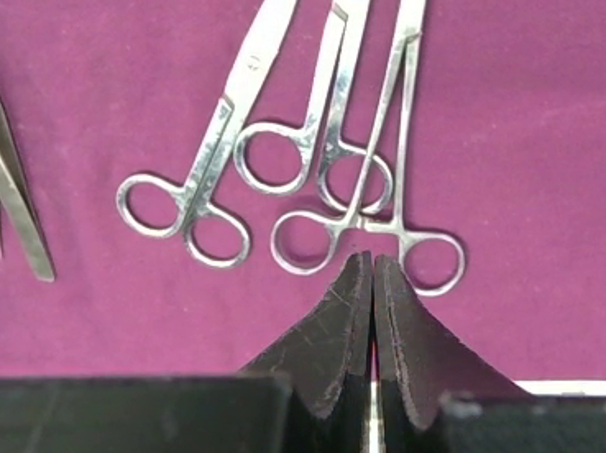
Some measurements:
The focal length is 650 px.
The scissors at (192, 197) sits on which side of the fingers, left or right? left
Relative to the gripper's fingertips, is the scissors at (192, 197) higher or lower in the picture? higher
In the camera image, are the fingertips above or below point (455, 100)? below
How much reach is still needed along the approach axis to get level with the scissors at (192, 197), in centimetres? 6.9 cm
